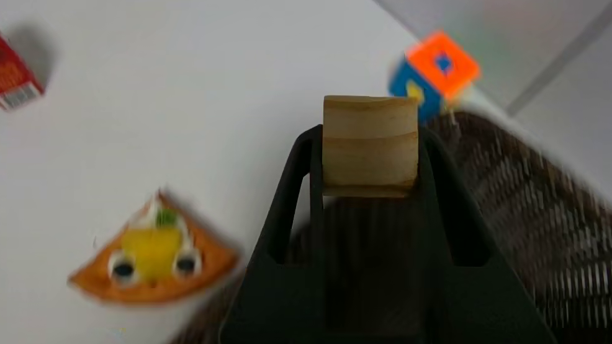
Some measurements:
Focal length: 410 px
<question>From the viewpoint of this shot, is the spot at (x=187, y=158) under 7 in away? Write 1 for yes and 0 for no.</question>
<answer>0</answer>
<question>Estimate the depth separation of the spot at (x=373, y=5) relative to the spot at (x=334, y=129). No need to be exact. Reply in plain English.</question>
<answer>Looks like 14 in.</answer>
<question>What's the range from the camera to the spot at (x=565, y=230)? No need to be exact. Reply in plain English.</question>
<answer>Close to 12 in.</answer>
